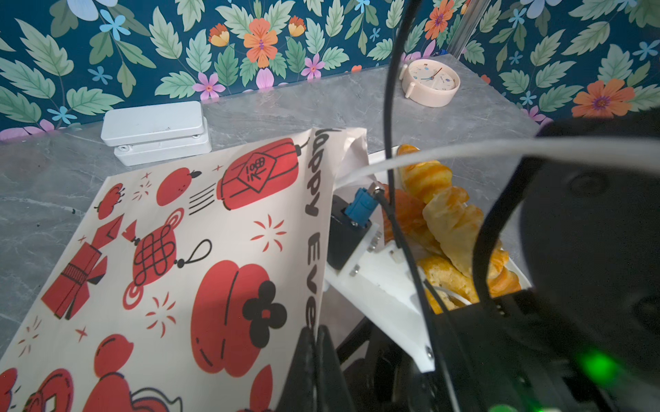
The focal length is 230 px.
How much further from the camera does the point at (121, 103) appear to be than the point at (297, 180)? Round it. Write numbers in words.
twenty-nine centimetres
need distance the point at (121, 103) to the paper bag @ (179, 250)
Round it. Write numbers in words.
forty-five centimetres
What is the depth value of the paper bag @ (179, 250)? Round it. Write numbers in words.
sixteen centimetres
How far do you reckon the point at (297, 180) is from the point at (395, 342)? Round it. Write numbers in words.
ten centimetres
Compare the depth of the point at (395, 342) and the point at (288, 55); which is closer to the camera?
the point at (395, 342)
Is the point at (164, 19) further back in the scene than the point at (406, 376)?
yes
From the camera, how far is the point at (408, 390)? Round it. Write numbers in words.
ten centimetres
